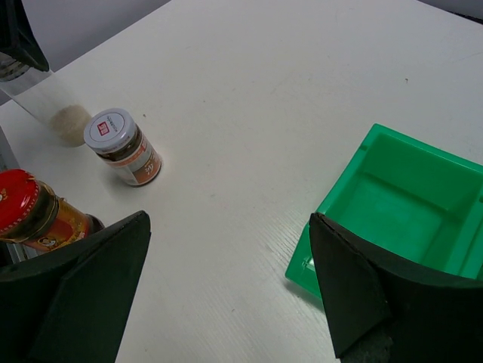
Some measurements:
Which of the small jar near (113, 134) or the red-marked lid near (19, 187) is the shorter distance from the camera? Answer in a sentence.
Measured from the camera, the closer of the small jar near (113, 134) and the red-marked lid near (19, 187) is the red-marked lid.
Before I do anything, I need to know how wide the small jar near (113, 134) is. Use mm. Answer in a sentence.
The width across the small jar near (113, 134) works out to 58mm.
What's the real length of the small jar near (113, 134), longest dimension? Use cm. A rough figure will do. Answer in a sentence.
The actual length of the small jar near (113, 134) is close to 11cm.
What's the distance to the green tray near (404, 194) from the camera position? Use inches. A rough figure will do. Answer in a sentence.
The green tray near (404, 194) sits 13in from the camera.
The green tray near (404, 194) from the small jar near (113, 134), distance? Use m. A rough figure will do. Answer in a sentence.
The 3D distance between the green tray near (404, 194) and the small jar near (113, 134) comes to 0.35m.
